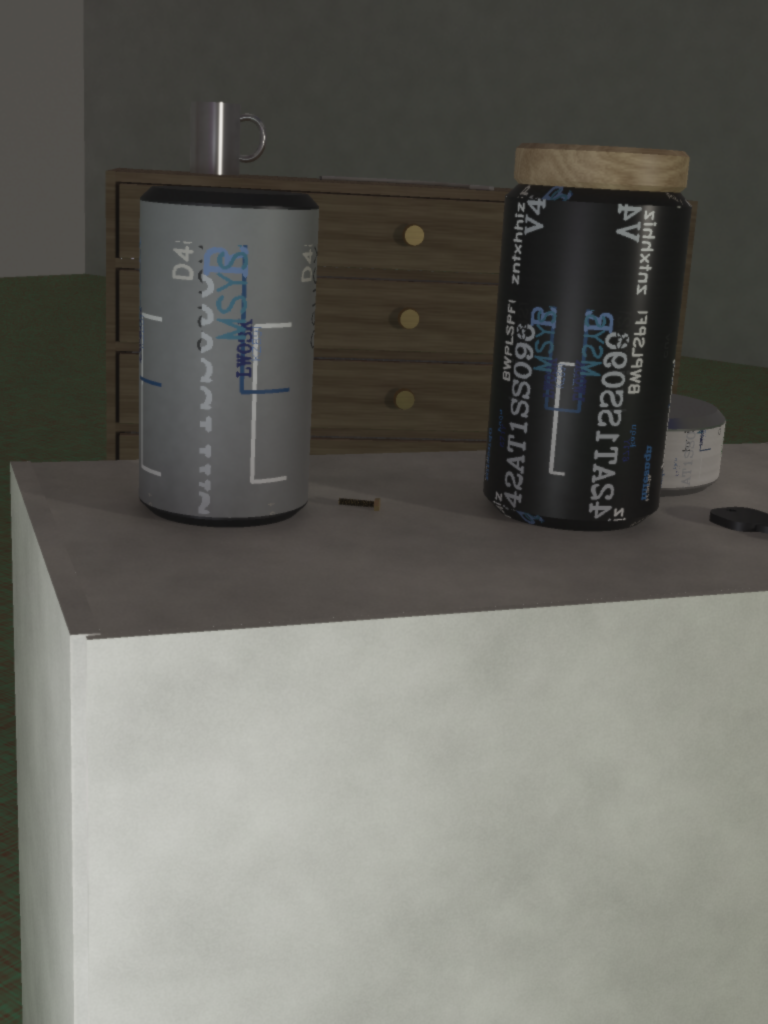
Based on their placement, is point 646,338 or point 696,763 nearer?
point 696,763

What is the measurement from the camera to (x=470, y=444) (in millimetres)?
1716

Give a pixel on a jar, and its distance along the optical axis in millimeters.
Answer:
(586, 334), 485 millimeters

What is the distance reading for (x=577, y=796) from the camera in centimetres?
44.4

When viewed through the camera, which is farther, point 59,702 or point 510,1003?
point 510,1003

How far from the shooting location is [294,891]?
0.42 meters

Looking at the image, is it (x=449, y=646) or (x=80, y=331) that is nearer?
(x=449, y=646)

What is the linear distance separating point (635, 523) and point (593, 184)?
0.13m

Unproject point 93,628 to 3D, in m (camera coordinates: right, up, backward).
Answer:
(-0.084, -0.034, -0.378)

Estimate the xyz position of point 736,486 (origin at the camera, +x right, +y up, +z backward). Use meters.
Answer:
(0.162, 0.012, -0.599)

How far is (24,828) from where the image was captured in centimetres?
57.7

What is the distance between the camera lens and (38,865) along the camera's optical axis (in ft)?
1.68

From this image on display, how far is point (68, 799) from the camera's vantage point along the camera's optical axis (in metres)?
0.39

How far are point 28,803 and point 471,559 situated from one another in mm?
225

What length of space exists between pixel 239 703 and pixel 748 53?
395.8 centimetres

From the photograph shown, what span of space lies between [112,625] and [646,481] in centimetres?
22.6

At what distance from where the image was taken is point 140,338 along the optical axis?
48.8 cm

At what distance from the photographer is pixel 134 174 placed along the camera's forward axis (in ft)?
5.18
